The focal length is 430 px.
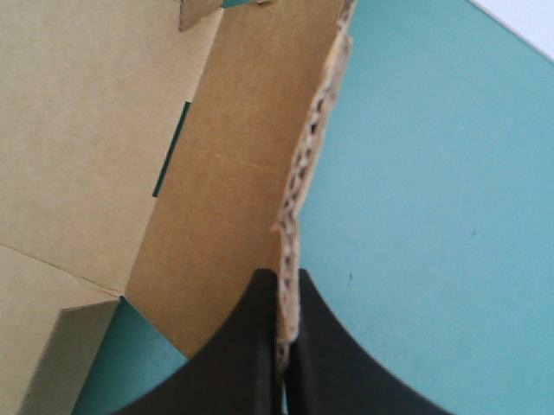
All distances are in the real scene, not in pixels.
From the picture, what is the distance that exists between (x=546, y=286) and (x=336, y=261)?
0.446ft

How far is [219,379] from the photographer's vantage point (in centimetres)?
6.8

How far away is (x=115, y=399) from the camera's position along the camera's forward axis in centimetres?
25.4

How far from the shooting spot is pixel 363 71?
0.981 ft

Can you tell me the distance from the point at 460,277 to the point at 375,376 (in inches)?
9.11

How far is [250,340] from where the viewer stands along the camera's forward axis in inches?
3.22

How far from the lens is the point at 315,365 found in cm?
7.4

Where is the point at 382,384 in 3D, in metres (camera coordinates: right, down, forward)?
(0.017, 0.031, 0.068)

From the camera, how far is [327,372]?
0.071 meters

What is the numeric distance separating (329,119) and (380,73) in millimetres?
50

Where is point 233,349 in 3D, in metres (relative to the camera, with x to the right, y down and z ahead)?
(-0.008, 0.030, 0.078)

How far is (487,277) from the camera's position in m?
0.277

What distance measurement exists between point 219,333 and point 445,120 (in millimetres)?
256

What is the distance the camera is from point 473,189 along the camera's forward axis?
0.941ft
